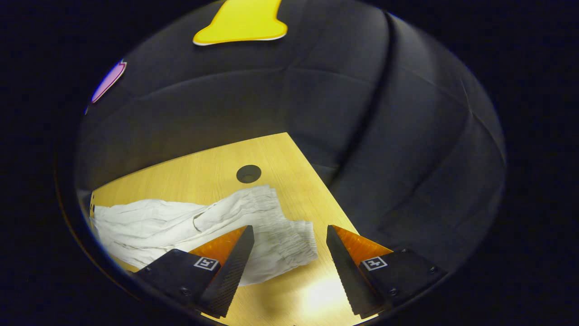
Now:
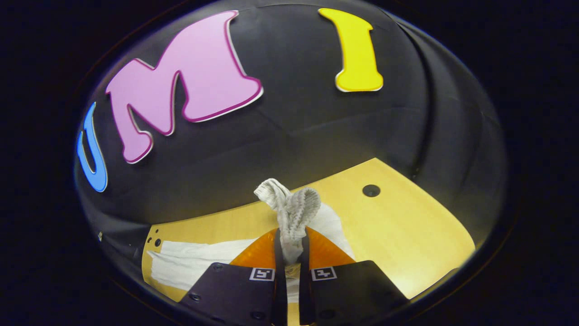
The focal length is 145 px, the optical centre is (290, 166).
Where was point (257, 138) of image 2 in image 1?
[209, 93]
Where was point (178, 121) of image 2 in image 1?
out of view
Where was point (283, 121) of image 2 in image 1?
[247, 75]
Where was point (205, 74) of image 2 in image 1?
out of view
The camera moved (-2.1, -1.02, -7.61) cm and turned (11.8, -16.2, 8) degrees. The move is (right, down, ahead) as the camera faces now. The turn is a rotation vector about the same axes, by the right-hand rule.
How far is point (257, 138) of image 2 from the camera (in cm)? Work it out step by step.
Same point in image 1: (209, 93)
Lens distortion: too large to triangulate
Depth by eye ≈ 36.2 cm
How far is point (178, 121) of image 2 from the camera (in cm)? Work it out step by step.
Same point in image 1: out of view, so can't triangulate
Depth by eye ≈ 24.4 cm
